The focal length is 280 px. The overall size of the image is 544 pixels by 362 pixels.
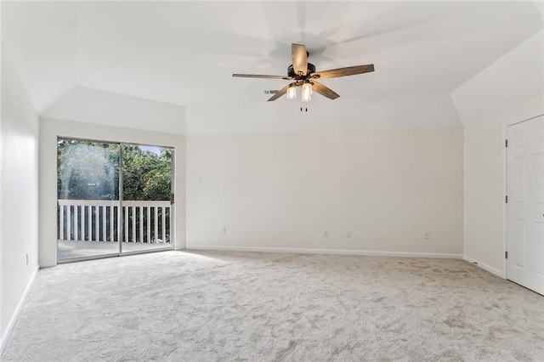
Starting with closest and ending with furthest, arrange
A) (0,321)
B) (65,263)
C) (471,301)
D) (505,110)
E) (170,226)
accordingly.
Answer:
(0,321)
(471,301)
(505,110)
(65,263)
(170,226)

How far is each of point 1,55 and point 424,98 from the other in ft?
16.7

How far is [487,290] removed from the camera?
10.9ft

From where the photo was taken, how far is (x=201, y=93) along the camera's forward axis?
4367 millimetres

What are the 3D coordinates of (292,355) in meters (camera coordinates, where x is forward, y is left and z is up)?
(2.04, -0.15, -1.28)

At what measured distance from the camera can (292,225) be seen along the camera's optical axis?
210 inches

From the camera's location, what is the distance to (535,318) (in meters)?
2.62

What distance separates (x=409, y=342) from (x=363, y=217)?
3.04m

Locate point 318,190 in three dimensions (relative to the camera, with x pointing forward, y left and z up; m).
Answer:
(5.27, -0.87, -0.18)

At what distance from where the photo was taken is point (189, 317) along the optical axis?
8.59 feet

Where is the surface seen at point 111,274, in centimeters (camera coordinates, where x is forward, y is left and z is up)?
(389, 223, -131)

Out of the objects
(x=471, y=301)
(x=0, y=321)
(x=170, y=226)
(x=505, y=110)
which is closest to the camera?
(x=0, y=321)

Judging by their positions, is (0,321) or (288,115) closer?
(0,321)

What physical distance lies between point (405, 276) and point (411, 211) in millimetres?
1547

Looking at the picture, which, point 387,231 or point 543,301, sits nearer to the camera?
point 543,301

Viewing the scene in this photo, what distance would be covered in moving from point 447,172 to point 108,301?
5.34m

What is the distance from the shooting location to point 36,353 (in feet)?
6.84

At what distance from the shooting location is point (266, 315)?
8.73 ft

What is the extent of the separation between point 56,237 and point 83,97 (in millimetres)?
2189

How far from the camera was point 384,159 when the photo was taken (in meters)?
5.07

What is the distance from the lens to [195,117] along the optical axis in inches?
205

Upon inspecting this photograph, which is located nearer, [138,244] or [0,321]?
[0,321]

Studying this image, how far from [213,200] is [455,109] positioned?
14.7ft
